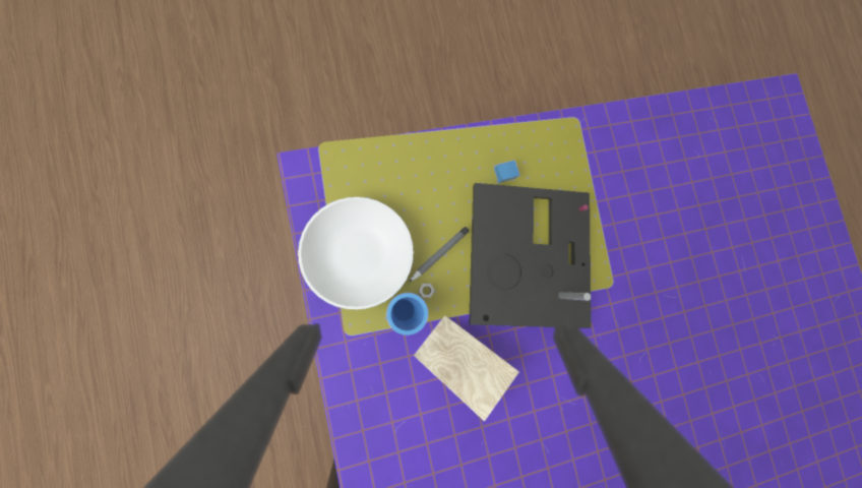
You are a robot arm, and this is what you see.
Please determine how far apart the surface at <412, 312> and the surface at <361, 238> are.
12.7 centimetres
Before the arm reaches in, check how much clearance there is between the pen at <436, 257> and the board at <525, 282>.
0.5 centimetres
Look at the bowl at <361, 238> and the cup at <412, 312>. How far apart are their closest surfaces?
0.4 centimetres
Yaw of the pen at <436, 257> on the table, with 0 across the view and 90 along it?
42°
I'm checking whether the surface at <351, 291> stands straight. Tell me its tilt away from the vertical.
50°
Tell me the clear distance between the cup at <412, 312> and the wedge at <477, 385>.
3.1 centimetres
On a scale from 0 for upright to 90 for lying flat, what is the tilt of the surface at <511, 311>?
90°
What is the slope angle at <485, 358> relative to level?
41°
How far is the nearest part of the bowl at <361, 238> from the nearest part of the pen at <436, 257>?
2.3 centimetres
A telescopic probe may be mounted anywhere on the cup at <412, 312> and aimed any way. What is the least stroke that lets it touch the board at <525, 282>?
7.4 centimetres
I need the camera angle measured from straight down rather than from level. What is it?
11°
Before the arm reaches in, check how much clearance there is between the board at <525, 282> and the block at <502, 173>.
0.6 centimetres
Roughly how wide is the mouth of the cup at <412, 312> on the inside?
4.1 centimetres
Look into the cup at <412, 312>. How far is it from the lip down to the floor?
6.8 centimetres
